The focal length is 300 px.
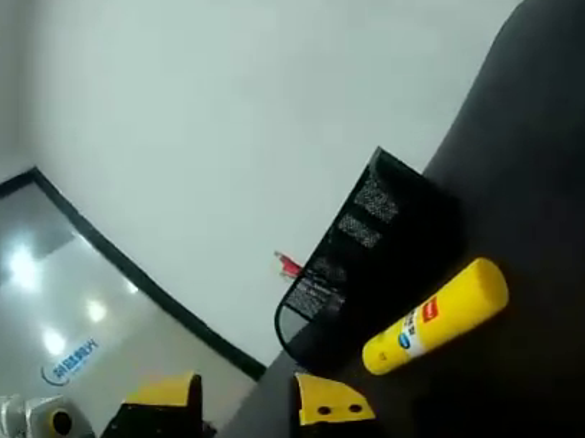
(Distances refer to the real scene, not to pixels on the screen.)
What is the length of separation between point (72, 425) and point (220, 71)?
714 mm

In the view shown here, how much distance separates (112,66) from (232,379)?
1150mm

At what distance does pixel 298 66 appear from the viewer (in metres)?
0.577

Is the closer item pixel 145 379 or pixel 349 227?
pixel 349 227

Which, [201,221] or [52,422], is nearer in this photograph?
[52,422]

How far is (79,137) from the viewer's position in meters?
0.942

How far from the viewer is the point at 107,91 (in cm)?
79.7

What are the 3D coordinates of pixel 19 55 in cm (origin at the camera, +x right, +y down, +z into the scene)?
(-135.2, -90.1, 91.4)

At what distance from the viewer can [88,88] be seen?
0.825m

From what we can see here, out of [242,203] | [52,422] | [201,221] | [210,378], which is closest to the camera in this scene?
[52,422]

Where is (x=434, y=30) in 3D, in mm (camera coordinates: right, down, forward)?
(279, -350, 445)

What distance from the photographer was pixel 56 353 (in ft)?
2.380

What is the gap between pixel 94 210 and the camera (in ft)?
3.567

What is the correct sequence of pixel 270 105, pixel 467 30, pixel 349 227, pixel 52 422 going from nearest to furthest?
pixel 52 422, pixel 349 227, pixel 467 30, pixel 270 105

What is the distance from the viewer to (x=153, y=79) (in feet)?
2.350

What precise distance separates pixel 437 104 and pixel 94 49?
102.0 cm

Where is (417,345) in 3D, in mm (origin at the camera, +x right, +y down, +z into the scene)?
(74, 71, 155)

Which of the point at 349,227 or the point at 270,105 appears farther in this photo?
the point at 270,105

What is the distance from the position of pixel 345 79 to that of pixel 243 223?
0.445 m

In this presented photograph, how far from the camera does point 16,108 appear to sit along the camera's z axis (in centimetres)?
103.2

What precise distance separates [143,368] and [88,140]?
2.836 feet

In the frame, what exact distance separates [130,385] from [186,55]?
3.342 feet

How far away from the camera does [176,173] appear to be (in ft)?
2.691
